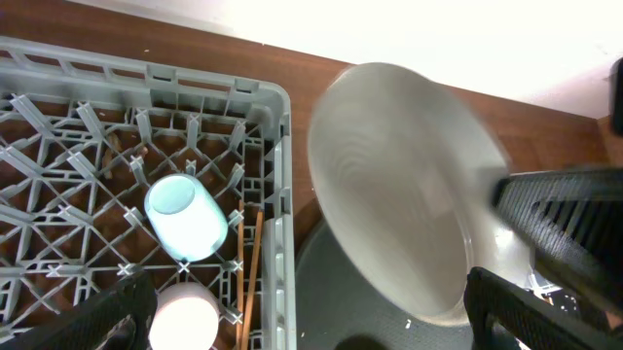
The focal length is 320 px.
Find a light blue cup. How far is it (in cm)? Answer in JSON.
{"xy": [185, 214], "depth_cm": 30.1}
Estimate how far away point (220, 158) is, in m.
0.431
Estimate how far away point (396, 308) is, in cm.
48.1
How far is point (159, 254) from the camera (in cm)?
37.6
